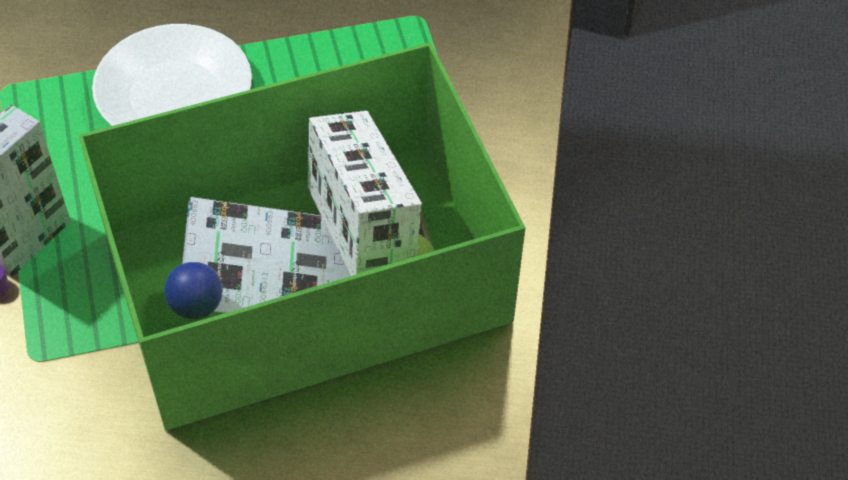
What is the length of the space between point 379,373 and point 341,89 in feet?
0.999

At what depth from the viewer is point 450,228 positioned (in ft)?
5.167

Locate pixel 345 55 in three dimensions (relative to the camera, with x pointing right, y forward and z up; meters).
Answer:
(-0.096, 1.728, 0.225)

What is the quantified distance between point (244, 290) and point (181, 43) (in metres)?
0.413

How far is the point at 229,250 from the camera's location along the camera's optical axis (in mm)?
1454

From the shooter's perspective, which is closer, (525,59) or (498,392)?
(498,392)

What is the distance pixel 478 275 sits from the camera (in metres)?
1.408

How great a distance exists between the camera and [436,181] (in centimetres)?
161.3

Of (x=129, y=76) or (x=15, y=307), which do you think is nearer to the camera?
(x=15, y=307)

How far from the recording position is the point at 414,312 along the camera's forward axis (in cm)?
142.0

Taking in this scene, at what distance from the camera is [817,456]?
7.464 ft

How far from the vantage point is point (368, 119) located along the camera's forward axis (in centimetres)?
149.7

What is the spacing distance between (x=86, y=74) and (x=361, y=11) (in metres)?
0.346

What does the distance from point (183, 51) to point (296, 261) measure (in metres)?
0.385

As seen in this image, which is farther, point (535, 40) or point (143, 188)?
point (535, 40)

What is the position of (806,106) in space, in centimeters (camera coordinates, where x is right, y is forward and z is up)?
(73.0, 270.7, 25.5)

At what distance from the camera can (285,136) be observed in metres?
1.540
